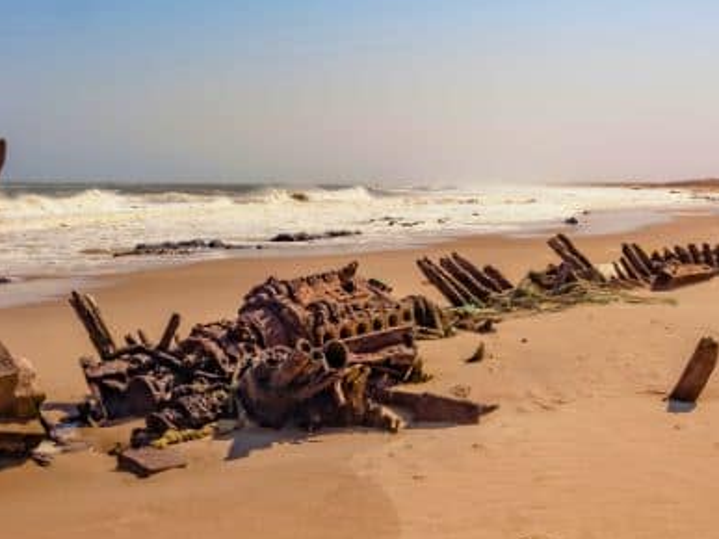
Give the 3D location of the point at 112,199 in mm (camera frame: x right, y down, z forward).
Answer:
(-15939, -4529, 55049)

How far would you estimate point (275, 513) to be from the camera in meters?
5.10

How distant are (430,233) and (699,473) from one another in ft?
83.9

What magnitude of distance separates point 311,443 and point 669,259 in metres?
10.7

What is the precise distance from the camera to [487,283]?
1311 cm

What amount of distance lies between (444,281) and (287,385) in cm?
560

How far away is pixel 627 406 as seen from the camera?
23.8 feet

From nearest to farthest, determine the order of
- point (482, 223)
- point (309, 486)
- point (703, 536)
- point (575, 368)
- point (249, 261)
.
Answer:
point (703, 536)
point (309, 486)
point (575, 368)
point (249, 261)
point (482, 223)

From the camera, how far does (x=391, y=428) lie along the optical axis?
22.8 feet

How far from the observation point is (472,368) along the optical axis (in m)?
8.63

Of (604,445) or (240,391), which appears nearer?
(604,445)

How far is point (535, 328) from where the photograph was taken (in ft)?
34.6

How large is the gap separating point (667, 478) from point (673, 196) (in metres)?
67.3

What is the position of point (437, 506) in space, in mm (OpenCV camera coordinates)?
(455, 1400, 5195)

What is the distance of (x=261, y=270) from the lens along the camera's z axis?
1908 centimetres

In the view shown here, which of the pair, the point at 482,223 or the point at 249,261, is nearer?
the point at 249,261

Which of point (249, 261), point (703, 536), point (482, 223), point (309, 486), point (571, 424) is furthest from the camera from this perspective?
point (482, 223)

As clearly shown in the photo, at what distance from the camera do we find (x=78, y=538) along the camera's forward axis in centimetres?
473

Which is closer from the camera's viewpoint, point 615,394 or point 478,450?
point 478,450

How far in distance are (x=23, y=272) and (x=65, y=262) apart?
2.19 metres

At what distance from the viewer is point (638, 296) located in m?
12.8

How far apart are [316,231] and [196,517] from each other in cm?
2730

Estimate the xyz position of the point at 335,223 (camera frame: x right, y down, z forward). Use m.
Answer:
(-1.05, -1.92, 37.10)
